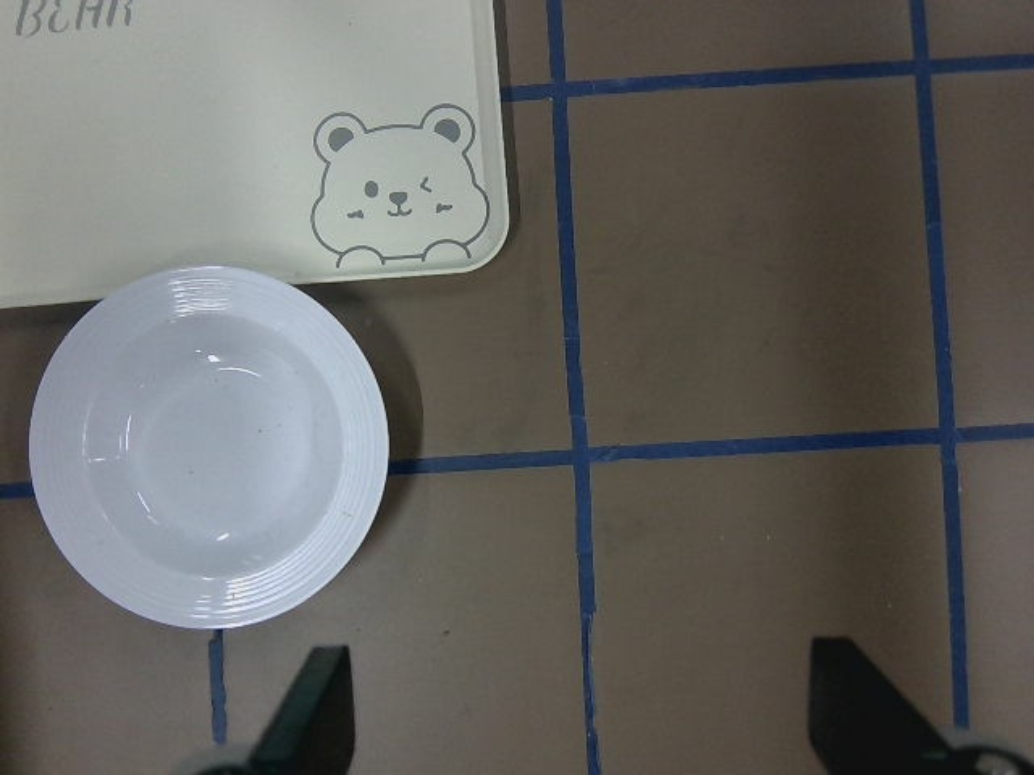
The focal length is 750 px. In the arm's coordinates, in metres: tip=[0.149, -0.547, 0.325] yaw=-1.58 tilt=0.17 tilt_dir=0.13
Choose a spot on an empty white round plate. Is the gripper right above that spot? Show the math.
Empty white round plate: pixel (207, 444)
Spot straight below the gripper: (555, 516)
Error right in the picture ≈ -0.224 m
Error up in the picture ≈ 0.051 m
Picture right, in the arm's axes = (cos(yaw), sin(yaw)) = (cos(-1.58), sin(-1.58)) = (-0.009, -1.000)
Picture up, in the arm's axes = (-sin(yaw), cos(yaw)) = (1.000, -0.009)
Move = error right * picture right + error up * picture up = -0.224 * (-0.009, -1.000) + 0.051 * (1.000, -0.009) = (0.053, 0.224) m
Goal = tip + move = (0.149, -0.547) + (0.053, 0.224) = (0.202, -0.323) m
Distance to move = sqrt(0.053^2 + 0.224^2) = 0.230 m
Lined up (within 0.02 m)? 0.230 >= 0.02, so no
